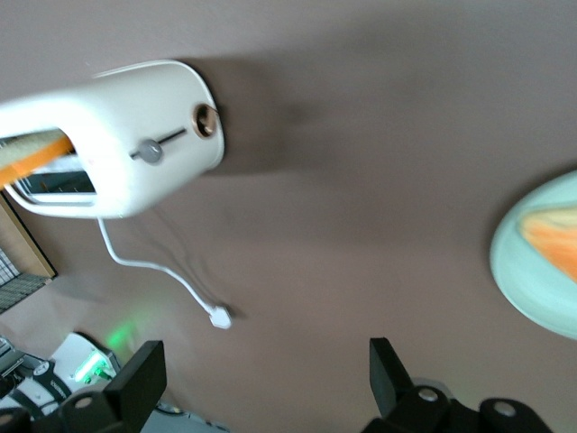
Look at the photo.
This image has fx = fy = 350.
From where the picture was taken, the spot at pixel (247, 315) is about 24.0 in away.
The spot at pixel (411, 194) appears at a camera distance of 14.8 in.
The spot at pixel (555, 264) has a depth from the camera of 12.8 in.
